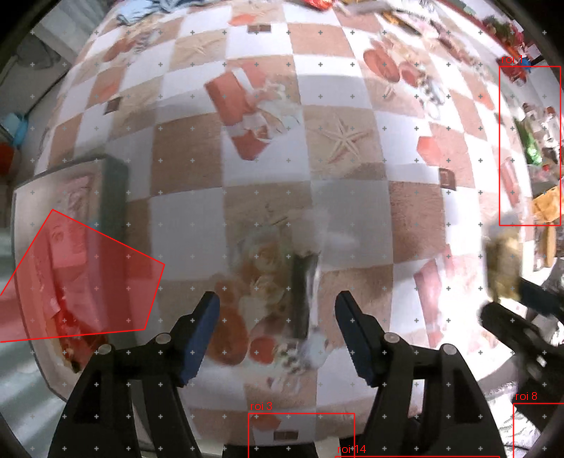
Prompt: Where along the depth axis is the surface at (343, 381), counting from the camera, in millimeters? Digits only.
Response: 165

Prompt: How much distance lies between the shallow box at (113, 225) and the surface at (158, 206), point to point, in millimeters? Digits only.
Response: 49

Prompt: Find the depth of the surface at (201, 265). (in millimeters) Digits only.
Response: 158

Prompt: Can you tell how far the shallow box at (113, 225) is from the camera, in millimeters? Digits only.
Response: 149

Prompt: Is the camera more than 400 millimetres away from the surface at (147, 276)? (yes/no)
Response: No.

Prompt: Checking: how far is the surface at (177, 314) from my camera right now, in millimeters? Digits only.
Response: 158

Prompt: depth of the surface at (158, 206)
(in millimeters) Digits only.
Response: 155

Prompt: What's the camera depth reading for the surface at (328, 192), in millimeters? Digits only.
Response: 160

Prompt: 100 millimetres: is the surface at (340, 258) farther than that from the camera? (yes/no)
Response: Yes.

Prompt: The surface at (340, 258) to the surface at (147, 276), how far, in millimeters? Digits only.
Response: 157

